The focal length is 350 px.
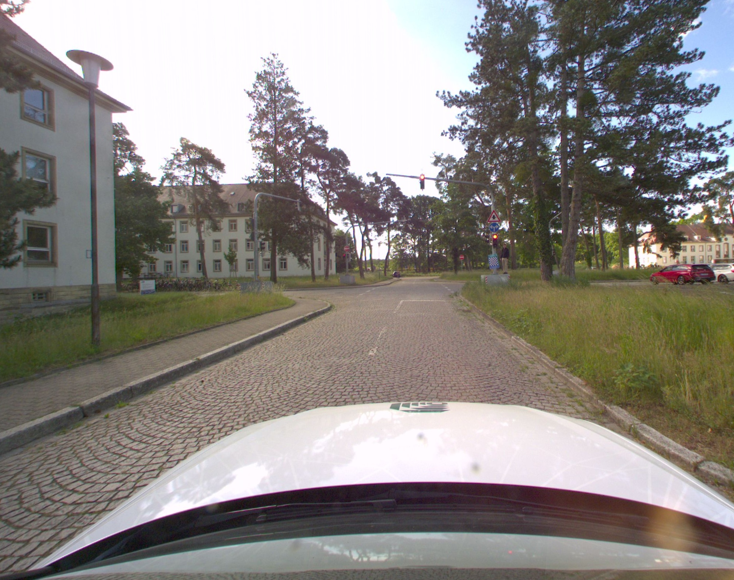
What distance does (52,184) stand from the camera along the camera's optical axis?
20289 millimetres

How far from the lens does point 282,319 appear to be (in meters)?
11.8

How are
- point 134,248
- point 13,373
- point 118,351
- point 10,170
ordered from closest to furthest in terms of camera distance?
1. point 13,373
2. point 118,351
3. point 10,170
4. point 134,248

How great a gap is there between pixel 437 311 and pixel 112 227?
70.9 ft

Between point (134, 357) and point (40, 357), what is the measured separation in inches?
47.0

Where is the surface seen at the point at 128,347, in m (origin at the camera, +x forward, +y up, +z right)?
(7.63, -1.08, -4.54)

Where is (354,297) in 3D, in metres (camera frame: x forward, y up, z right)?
(22.13, -0.41, -0.61)

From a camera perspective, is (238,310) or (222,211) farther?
(222,211)

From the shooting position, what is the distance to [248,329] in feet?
33.0

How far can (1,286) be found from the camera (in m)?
18.4

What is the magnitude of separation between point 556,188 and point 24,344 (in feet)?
83.5

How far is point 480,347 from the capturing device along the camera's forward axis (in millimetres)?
6965

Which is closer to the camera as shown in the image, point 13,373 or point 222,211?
point 13,373

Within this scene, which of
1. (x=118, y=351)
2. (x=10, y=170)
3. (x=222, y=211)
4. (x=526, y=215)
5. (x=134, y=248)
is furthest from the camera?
(x=222, y=211)

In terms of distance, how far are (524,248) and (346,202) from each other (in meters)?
25.4

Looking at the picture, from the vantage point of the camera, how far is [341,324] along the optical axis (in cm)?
1053

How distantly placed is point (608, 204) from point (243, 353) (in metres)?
24.5

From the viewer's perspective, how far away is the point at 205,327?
10033 mm

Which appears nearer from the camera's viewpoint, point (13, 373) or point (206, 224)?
point (13, 373)

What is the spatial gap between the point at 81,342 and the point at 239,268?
2396 inches

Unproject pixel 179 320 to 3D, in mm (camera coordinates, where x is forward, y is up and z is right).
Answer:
(10503, -792, -5005)

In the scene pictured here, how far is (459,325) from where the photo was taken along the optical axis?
9417 mm

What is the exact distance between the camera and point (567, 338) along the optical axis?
5791 millimetres
